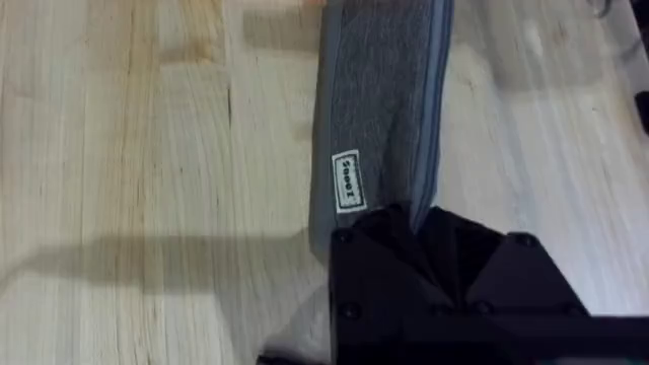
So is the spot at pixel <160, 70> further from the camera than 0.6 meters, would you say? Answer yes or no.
no

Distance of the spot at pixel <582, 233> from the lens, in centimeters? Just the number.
32.2

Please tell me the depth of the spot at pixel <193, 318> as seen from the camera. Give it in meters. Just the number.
0.226

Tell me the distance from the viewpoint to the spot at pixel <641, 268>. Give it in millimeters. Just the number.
329

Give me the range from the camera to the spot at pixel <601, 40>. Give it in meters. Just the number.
0.390

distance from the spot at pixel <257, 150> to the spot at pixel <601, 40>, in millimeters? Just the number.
387

